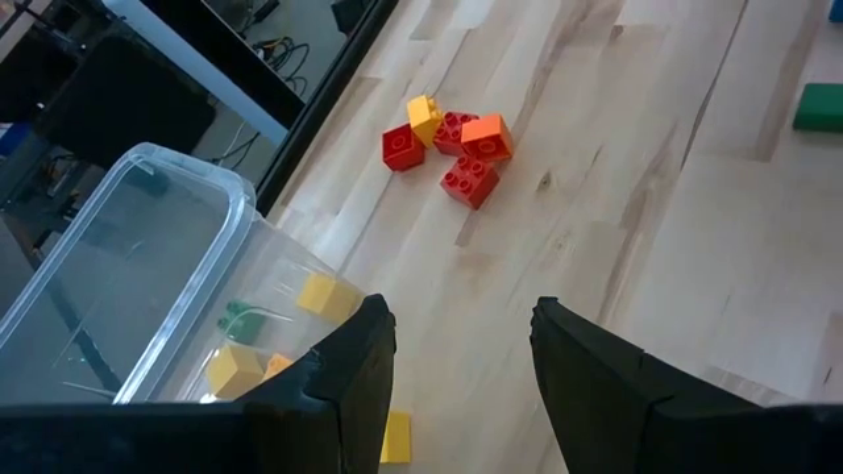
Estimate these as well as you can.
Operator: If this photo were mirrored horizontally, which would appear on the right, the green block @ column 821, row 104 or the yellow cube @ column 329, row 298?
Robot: the yellow cube
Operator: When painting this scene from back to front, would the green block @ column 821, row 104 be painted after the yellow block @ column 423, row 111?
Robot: yes
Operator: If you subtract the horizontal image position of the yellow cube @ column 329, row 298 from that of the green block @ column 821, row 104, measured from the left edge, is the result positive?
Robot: yes
